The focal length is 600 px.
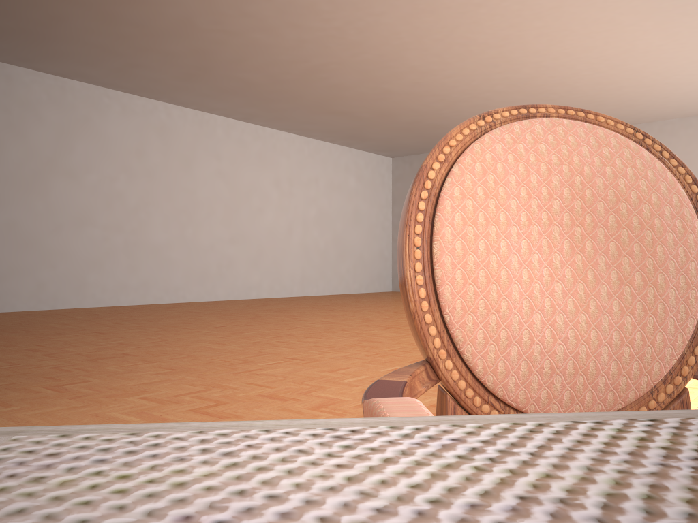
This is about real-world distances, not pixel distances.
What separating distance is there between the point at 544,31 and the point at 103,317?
7421 mm

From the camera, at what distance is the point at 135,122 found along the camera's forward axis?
453 inches

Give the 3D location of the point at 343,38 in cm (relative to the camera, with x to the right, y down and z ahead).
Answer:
(-8, -330, 864)

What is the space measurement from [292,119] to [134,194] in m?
3.90

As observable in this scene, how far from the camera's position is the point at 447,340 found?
666mm

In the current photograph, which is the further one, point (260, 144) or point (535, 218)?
point (260, 144)

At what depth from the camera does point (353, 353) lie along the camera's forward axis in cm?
507

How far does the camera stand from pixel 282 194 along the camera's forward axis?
1454cm

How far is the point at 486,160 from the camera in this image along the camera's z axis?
2.28 ft

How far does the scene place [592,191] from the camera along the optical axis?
2.29 feet

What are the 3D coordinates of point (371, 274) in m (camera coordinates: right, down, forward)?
(0.65, 0.15, 17.33)

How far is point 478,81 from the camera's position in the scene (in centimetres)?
1063

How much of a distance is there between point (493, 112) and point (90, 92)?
1154cm

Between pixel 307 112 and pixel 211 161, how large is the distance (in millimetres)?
2299

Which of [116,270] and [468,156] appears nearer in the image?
[468,156]

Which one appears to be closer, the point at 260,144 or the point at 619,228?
the point at 619,228

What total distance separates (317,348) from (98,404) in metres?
2.45

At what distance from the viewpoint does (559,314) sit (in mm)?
673

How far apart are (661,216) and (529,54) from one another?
31.1ft

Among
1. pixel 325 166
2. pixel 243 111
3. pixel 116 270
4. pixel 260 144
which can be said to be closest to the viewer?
pixel 116 270

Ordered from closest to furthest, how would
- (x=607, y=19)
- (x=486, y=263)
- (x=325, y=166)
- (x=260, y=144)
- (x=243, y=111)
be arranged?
(x=486, y=263) → (x=607, y=19) → (x=243, y=111) → (x=260, y=144) → (x=325, y=166)

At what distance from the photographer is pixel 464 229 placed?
2.19 feet

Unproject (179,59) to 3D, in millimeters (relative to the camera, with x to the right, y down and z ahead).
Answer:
(-2670, -3301, 9527)
